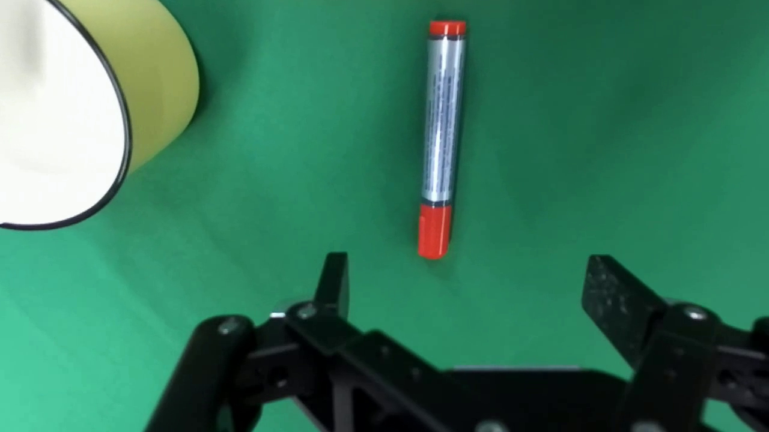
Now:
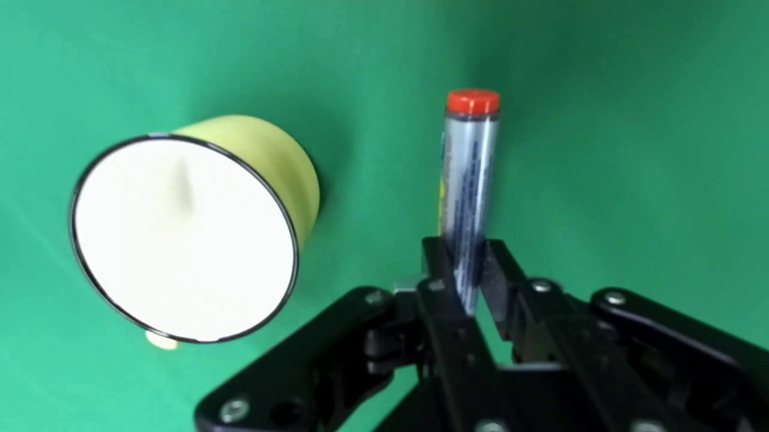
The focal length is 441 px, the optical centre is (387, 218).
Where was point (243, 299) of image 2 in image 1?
[68, 186]
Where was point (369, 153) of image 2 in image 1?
[265, 65]
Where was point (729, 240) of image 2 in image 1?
[593, 244]
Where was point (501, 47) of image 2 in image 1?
out of view
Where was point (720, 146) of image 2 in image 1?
[609, 153]
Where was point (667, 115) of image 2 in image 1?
[571, 110]
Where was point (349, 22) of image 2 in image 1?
out of view
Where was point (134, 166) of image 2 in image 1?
out of view
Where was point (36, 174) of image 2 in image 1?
out of view
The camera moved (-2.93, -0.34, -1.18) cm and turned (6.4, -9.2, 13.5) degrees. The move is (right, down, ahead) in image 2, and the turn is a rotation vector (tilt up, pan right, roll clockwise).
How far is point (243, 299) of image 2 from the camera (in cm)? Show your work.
Match in image 1: (68, 186)
Lens distortion: small
With the camera's turn undone = (68, 186) rotated by (-6.4, 9.2, -13.5) degrees = (170, 297)
Parallax in x = 170 − 243 = -73 px
Pixels from centre = 170 − 387 = -217 px
Depth = (focal length × move right − pixels from centre × move ahead) ÷ parallax = (441 × (-2.93) − (-217) × (-1.18)) ÷ (-73) = (-1292.13 − 256.06) ÷ (-73) = -1548.19 ÷ (-73) = 21.2 cm
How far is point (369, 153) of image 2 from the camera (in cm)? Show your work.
Match in image 1: (265, 65)
Lens distortion: small
With the camera's turn undone = (265, 65) rotated by (-6.4, 9.2, -13.5) degrees = (316, 145)
Parallax in x = 316 − 369 = -53 px
Pixels from centre = 316 − 387 = -71 px
Depth = (focal length × move right − pixels from centre × move ahead) ÷ parallax = (441 × (-2.93) − (-71) × (-1.18)) ÷ (-53) = (-1292.13 − 83.78) ÷ (-53) = -1375.91 ÷ (-53) = 26.0 cm
